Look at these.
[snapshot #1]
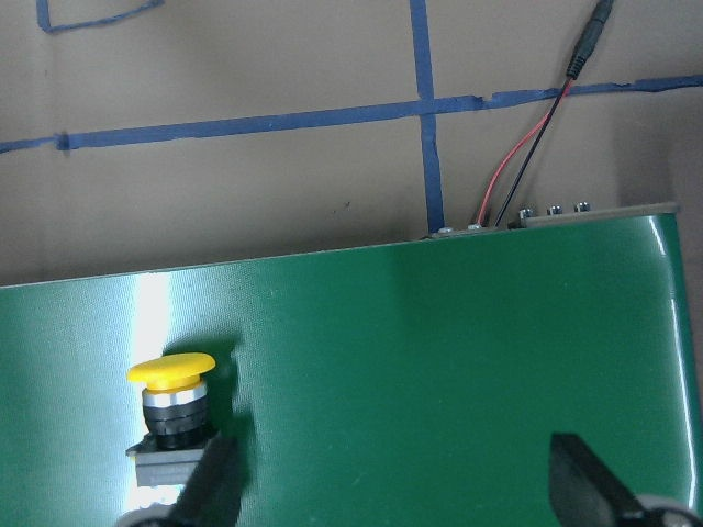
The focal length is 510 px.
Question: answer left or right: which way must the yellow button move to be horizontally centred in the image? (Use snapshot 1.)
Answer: Right

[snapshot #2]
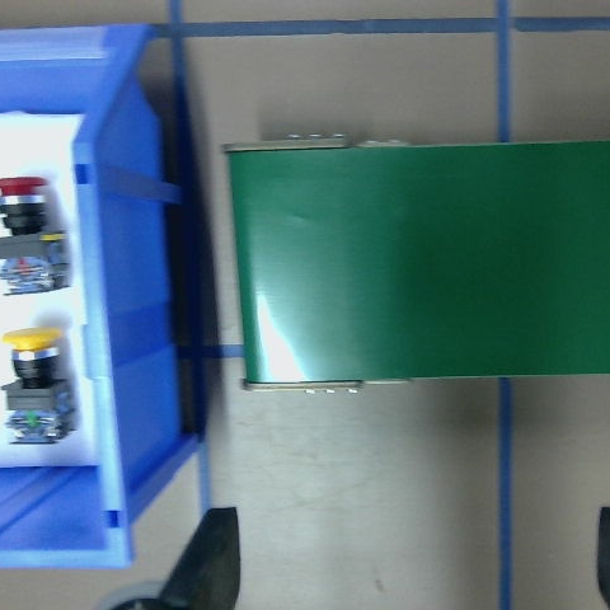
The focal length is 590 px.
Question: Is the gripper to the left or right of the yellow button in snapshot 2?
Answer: Right

